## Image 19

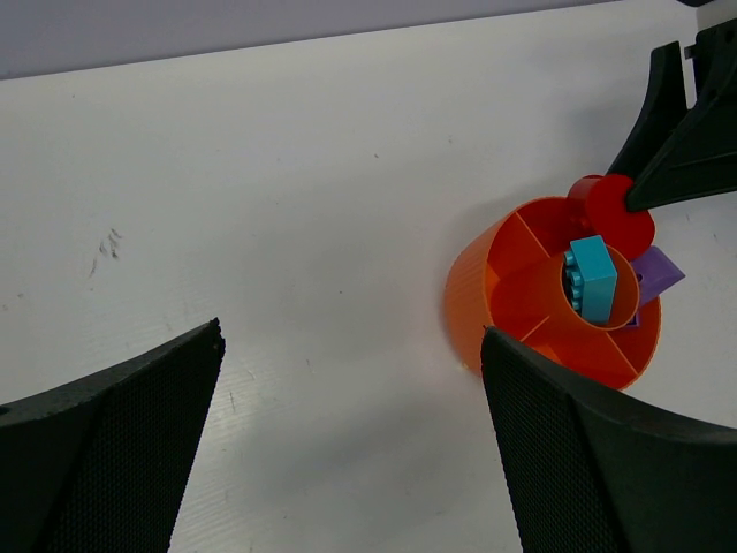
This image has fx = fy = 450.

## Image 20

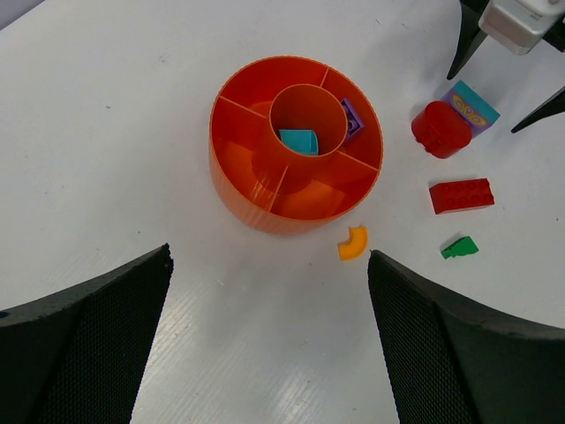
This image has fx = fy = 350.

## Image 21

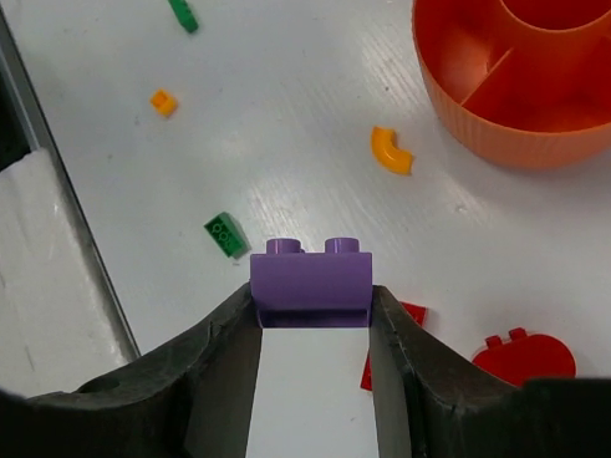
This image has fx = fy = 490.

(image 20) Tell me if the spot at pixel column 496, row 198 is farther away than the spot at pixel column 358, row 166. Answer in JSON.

{"result": true}

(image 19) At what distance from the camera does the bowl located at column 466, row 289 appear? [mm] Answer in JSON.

{"result_mm": 328}

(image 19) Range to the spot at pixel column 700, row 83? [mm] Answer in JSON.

{"result_mm": 286}

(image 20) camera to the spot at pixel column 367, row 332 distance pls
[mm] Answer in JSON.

{"result_mm": 345}

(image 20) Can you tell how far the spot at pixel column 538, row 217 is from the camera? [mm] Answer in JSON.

{"result_mm": 409}

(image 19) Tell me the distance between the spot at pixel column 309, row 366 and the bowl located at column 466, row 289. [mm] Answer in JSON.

{"result_mm": 138}

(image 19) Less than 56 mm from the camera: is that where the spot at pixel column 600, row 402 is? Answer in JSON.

{"result": false}

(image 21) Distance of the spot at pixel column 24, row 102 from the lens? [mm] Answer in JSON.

{"result_mm": 485}

